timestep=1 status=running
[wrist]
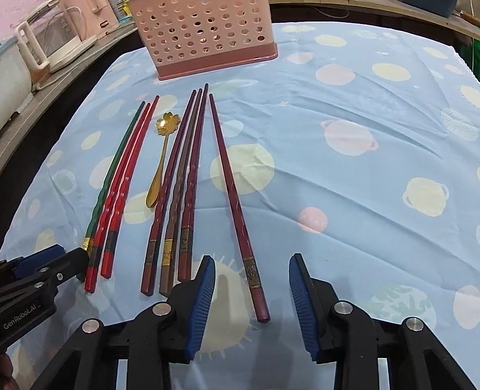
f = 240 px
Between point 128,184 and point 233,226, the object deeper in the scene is point 128,184.
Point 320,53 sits 28 centimeters from the camera.
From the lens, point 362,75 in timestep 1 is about 24 centimeters away.
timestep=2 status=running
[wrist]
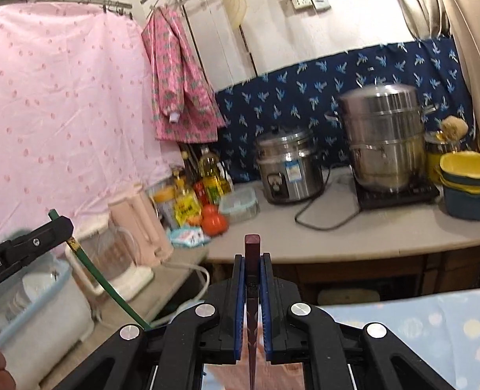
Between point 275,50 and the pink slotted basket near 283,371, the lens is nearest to the pink slotted basket near 283,371.
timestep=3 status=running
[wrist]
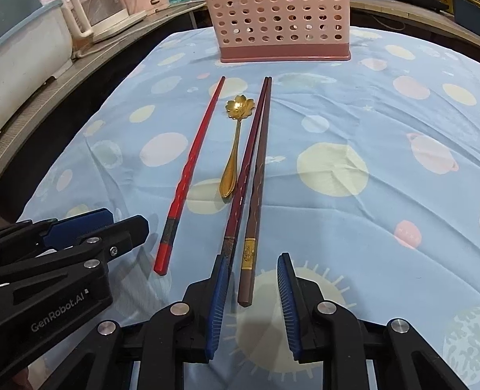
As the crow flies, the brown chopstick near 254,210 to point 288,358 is 9 centimeters.
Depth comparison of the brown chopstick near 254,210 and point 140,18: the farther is point 140,18.
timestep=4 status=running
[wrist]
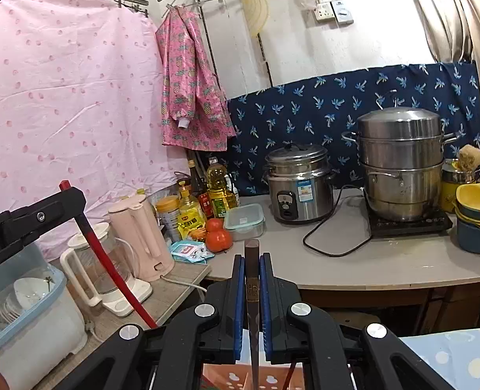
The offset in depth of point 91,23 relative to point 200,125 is -44 centimeters.
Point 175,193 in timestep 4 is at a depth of 115 centimeters.
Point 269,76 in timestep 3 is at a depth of 26 centimeters.
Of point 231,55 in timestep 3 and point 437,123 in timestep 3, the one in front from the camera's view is point 437,123 in timestep 3.
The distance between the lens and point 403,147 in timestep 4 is 53 centimeters.
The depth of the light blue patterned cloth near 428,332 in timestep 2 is 29 centimeters.
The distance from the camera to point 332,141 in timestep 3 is 18 centimeters.
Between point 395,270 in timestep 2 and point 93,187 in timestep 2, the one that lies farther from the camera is point 93,187 in timestep 2.
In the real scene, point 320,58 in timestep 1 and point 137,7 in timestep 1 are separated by 26 centimeters, point to point.
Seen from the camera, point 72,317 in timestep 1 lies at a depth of 15 centimeters.
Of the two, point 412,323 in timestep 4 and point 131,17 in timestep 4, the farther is point 131,17 in timestep 4.
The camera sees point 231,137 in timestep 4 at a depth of 120 centimeters.
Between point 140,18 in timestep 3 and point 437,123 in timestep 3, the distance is 69 centimeters.
